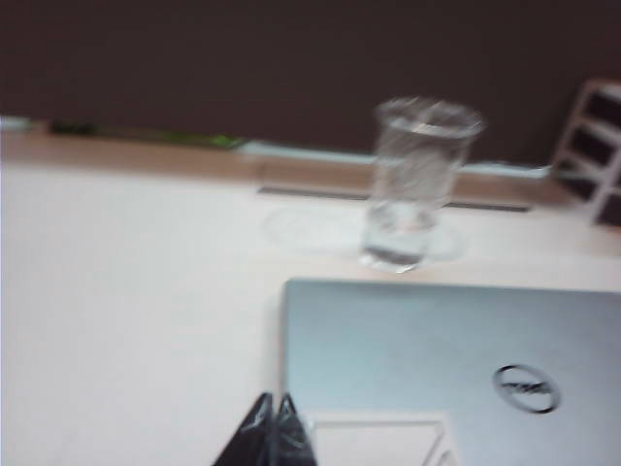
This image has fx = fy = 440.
What is the depth value of the point at (147, 236)? Use m. Just the number.
=> 0.45
What is the depth value of the point at (408, 242)? Use m. Just the number.
=> 0.43
What is the depth value of the point at (537, 314)? Use m. Just the number.
=> 0.38
